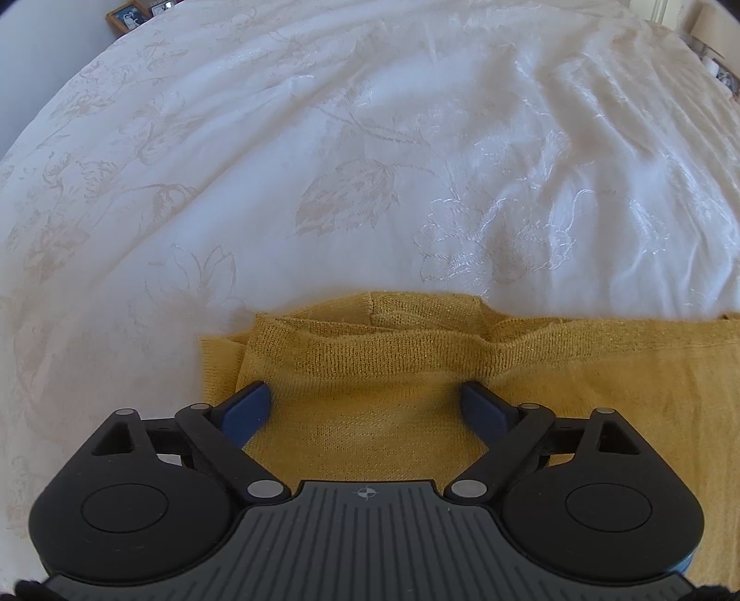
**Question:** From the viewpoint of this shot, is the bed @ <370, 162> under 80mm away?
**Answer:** no

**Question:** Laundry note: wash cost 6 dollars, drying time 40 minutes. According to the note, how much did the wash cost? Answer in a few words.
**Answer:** 6 dollars

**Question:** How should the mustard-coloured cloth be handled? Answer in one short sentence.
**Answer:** Pinch a fold of it gently and lift slowly so the fabric doesn't stretch or snag.

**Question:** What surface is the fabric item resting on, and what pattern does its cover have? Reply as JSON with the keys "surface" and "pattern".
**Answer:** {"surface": "bed", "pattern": "floral"}

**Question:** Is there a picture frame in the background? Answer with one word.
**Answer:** Yes

